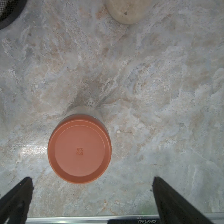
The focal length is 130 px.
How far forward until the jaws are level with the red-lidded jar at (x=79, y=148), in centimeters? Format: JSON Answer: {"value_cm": 5.3}
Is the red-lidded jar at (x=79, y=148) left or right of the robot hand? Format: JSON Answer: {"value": "left"}
